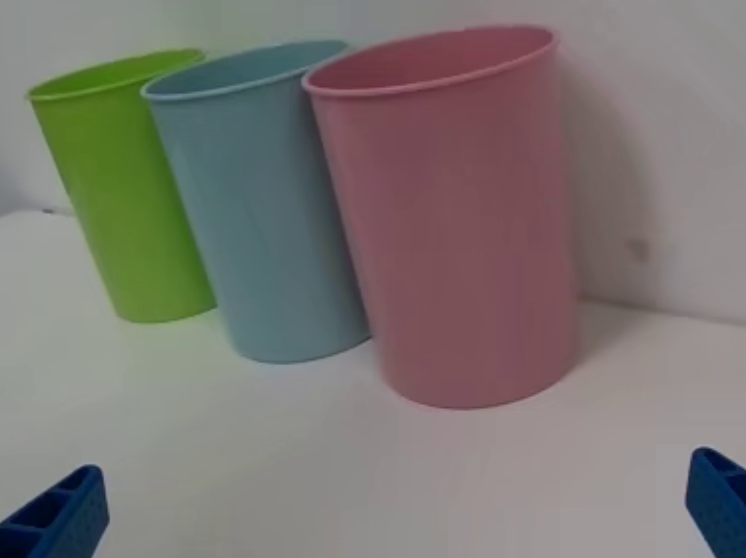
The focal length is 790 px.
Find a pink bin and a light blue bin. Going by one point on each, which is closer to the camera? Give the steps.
Pink bin: pixel (457, 210), depth ~ 45.9 cm
Light blue bin: pixel (264, 198), depth ~ 55.8 cm
Compare the depths: 45.9 < 55.8
Answer: pink bin
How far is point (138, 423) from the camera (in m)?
0.583
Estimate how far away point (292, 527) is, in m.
0.451
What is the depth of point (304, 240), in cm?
57.5
